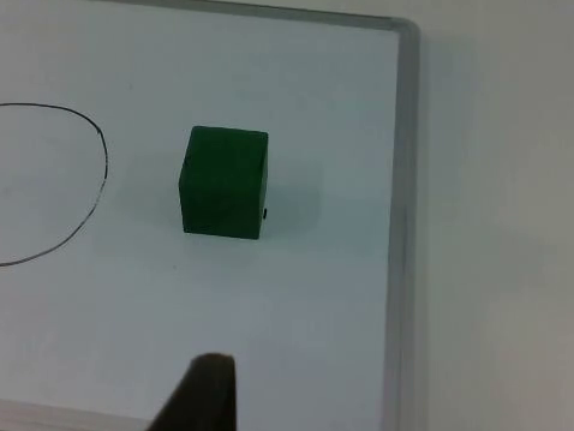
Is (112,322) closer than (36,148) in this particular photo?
Yes

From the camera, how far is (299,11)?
24.48 inches

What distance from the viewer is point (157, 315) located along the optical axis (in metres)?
0.429

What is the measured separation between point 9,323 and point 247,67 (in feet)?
0.880

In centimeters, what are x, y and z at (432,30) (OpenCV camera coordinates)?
(12.2, -15.5, 61.8)

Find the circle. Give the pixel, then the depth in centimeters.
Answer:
[0, 183], 49.2 centimeters

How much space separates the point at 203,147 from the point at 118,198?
78mm

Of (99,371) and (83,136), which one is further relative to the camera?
(83,136)

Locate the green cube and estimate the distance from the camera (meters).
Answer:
(223, 183), 0.430 meters

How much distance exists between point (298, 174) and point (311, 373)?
15.1cm

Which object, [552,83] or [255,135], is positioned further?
[552,83]

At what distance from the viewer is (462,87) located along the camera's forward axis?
573 mm

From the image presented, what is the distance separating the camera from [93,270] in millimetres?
448

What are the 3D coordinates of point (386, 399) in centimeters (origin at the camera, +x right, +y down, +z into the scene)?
(5.4, 10.0, 40.1)

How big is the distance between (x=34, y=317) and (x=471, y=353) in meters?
0.254

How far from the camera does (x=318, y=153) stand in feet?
1.697

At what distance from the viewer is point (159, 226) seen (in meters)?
0.471

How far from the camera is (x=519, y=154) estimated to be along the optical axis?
1.732ft

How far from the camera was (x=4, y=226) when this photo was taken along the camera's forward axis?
0.468 m
